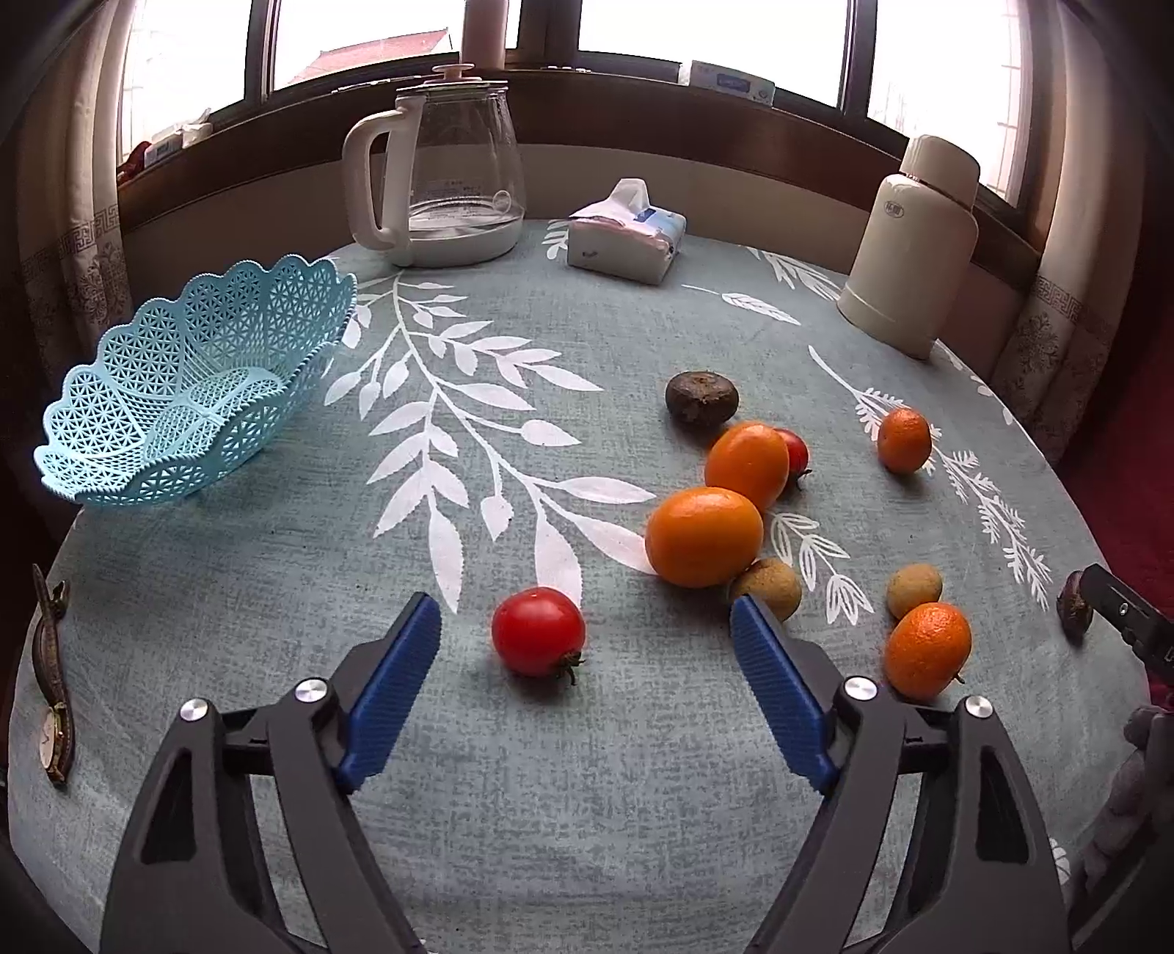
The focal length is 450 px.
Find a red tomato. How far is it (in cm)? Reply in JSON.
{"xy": [538, 632], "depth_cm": 12.8}
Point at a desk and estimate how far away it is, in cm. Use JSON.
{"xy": [514, 808], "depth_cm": 10.4}
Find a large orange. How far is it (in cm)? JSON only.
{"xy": [703, 538], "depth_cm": 15.0}
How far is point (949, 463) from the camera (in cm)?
24.8
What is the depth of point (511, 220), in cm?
39.1
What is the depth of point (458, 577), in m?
0.16
